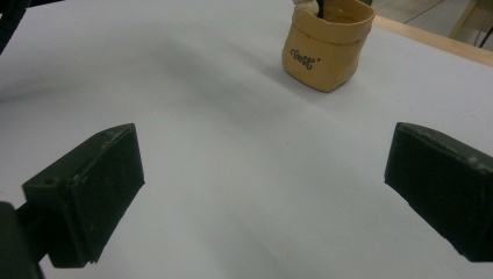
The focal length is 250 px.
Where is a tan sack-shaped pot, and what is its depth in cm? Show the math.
Location: (323, 43)
Edges: (291, 28), (359, 53)
Apparent span = √((359 − 291)² + (53 − 28)²) = 72 px
True span ≈ 7.5 cm
Depth = focal length × true span ÷ apparent span = 250 × 7.5 ÷ 72 = 26.0 cm
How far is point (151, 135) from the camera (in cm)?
23.7
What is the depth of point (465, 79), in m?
0.300
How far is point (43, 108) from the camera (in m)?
0.265
